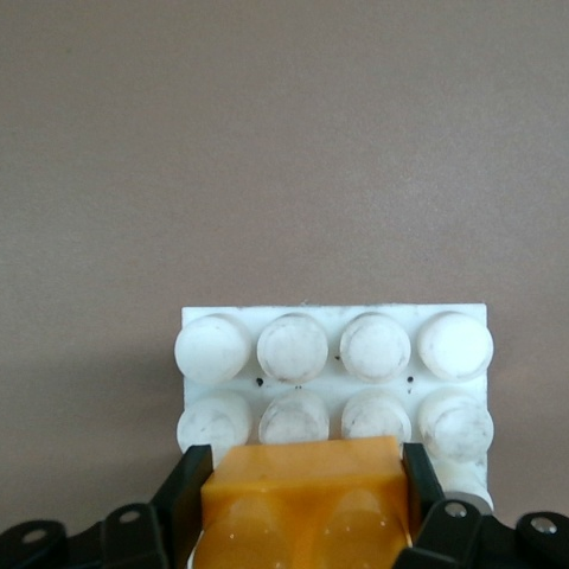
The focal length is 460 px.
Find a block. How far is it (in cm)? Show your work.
Location: (304, 499)
Edges: (202, 502), (408, 502)
Span in the image = 408 - 202 = 206 px
Actual span: about 5.9 cm
Distance = focal length * actual span / span in the image = 460 * 5.9 / 206 = 13.2 cm
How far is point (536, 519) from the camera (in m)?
0.105
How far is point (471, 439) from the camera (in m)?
0.173
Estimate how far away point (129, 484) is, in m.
0.198
